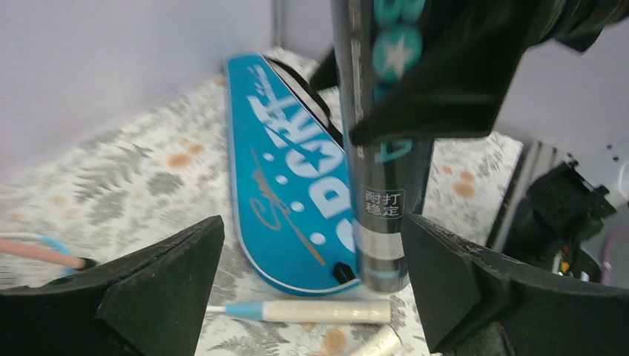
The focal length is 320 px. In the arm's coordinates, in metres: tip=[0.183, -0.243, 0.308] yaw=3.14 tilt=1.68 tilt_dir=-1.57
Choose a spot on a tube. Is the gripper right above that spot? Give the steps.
Tube: at (378, 41)
Going straight down, the gripper lands: below the picture
Gap right in the picture: about 0.030 m
Gap up in the picture: about 0.065 m
Picture right, in the arm's axes = (cos(yaw), sin(yaw)) = (cos(3.14), sin(3.14)) = (-1.000, 0.002)
Picture up, in the arm's axes = (-sin(yaw), cos(yaw)) = (-0.002, -1.000)
Move = gap right * picture right + gap up * picture up = 0.030 * (-1.000, 0.002) + 0.065 * (-0.002, -1.000) = (-0.030, -0.065) m
New position = tip + move = (0.183, -0.243) + (-0.030, -0.065) = (0.153, -0.308) m
Length of the move = sqrt((-0.030)^2 + (-0.065)^2) = 0.072 m
Lined up (within 0.02 m)? 0.072 >= 0.02, so no
